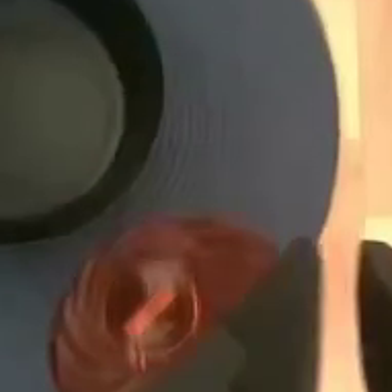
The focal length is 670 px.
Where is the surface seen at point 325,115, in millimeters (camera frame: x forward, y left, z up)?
(417, -83, 51)

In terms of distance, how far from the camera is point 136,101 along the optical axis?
400 mm

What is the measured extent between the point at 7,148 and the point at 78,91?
51 mm

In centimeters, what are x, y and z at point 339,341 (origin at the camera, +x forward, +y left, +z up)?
(40.2, -8.8, -8.9)

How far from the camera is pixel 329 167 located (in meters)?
0.41

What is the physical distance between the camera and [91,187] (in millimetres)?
388

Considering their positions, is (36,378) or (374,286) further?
(36,378)

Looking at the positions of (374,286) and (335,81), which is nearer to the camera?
(374,286)

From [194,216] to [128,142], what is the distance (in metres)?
0.06

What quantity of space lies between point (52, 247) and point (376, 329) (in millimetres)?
309

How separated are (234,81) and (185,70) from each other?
0.101 ft

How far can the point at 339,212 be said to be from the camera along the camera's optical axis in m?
0.41

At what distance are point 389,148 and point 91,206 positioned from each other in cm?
19.1

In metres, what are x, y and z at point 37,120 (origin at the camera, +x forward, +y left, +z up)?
(0.389, 0.088, 0.043)

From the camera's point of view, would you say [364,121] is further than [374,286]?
Yes

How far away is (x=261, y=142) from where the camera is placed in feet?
1.34

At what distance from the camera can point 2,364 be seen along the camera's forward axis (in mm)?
370

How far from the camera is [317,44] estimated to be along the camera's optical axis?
425 millimetres

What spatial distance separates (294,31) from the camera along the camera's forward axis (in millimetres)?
423

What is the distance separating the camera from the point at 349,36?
43.1 cm

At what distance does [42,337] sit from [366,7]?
0.29 metres
